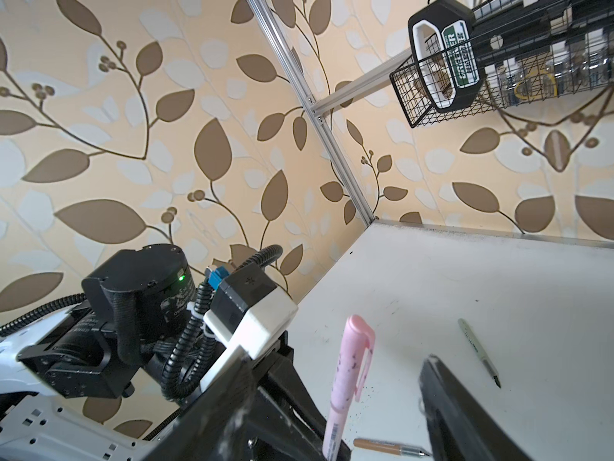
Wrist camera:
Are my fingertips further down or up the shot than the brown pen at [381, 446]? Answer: up
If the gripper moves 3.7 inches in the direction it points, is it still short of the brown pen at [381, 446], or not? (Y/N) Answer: Y
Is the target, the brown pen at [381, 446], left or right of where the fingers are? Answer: right
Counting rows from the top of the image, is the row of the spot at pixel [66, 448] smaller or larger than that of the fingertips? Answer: larger
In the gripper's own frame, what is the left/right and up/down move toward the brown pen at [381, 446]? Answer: 2.9 inches right, then 14.7 inches down
